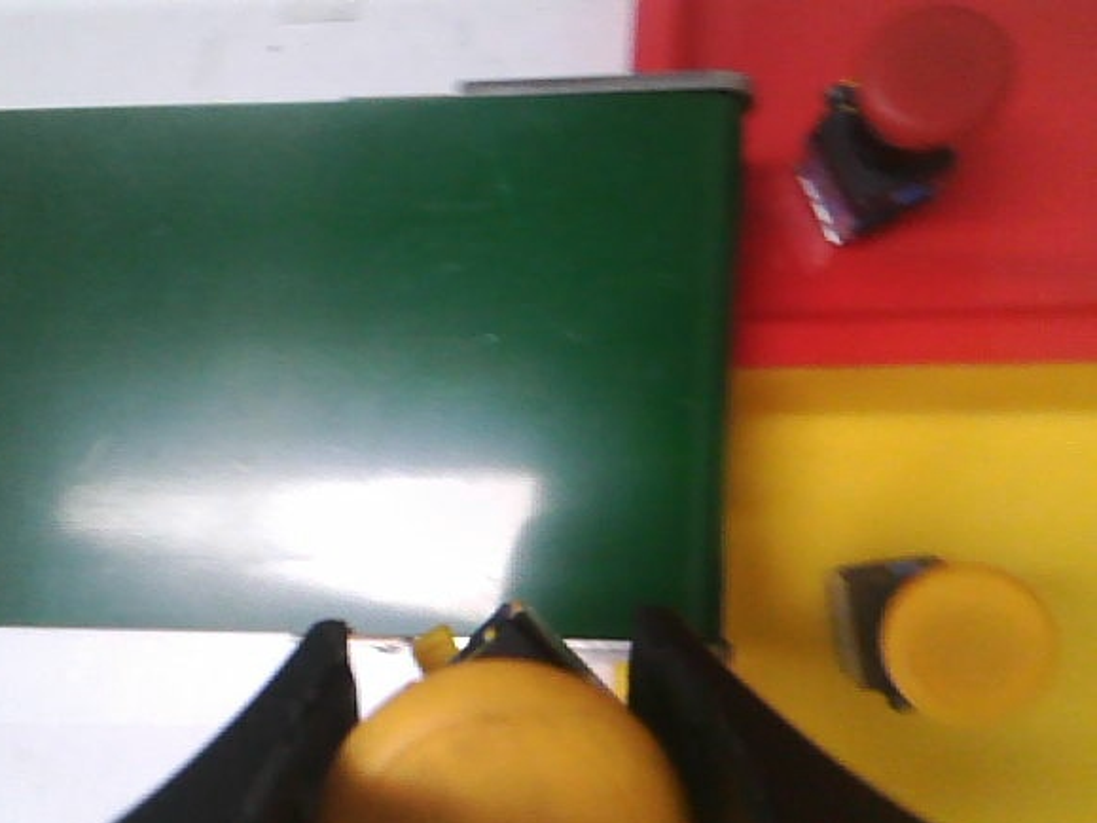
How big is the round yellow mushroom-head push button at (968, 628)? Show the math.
Real size ≈ 3.7 cm
Opposite edges: (968, 564), (968, 723)
Apparent size = 723 − 564 = 159 px
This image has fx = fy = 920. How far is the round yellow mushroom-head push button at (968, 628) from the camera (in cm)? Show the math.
Distance from the camera = focal length × real size ÷ apparent size = 920 × 3.7 ÷ 159 = 21.4 cm
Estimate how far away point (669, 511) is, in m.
0.237
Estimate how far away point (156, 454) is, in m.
0.256
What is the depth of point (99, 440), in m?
0.258
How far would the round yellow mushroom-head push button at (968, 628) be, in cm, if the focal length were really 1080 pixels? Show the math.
Distance from the camera = focal length × real size ÷ apparent size = 1080 × 3.7 ÷ 159 = 25.1 cm
